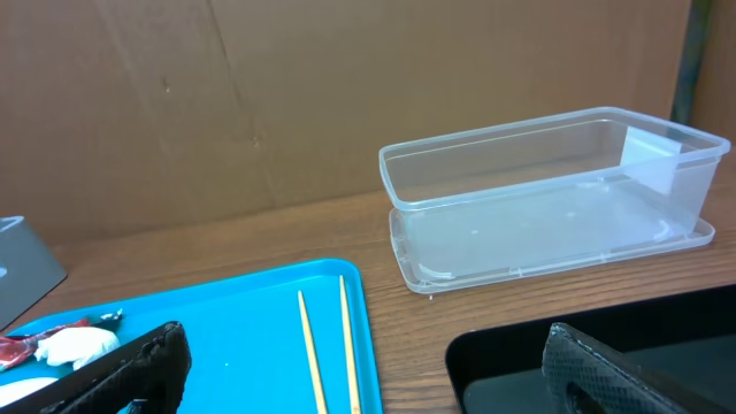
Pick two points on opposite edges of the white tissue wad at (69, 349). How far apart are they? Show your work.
Physical span ≈ 6.2 cm
Edge pixels: (46, 361), (107, 330)
Span in the image = √((107 - 46)² + (361 - 330)²) = 68 px
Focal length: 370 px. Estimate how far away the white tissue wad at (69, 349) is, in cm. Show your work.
Depth = focal length · physical span / span in the image = 370 · 6.2 / 68 = 33.7 cm
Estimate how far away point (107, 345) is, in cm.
35.1
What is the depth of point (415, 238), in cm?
36.0
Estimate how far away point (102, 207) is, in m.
0.63
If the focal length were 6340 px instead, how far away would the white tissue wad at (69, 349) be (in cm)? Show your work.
Depth = focal length · physical span / span in the image = 6340 · 6.2 / 68 = 578.1 cm
